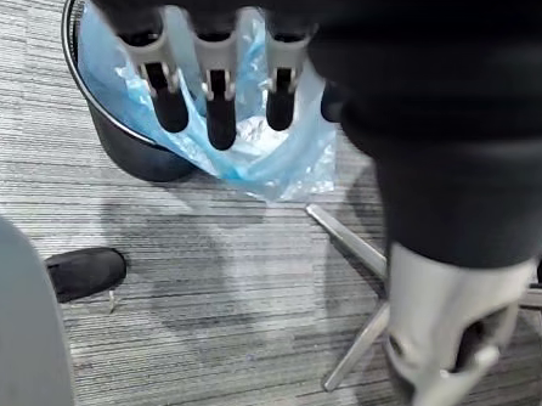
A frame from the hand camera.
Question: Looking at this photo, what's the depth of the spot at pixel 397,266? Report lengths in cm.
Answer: Somewhere near 7.2 centimeters.

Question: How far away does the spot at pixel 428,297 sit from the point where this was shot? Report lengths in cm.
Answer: I'd say 7.1 centimeters.

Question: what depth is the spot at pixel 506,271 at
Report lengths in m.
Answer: 0.062 meters from the camera.

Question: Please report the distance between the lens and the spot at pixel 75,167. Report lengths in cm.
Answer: Around 54.2 centimeters.

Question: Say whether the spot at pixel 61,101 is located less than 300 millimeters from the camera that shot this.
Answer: no

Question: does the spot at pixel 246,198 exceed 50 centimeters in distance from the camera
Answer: yes

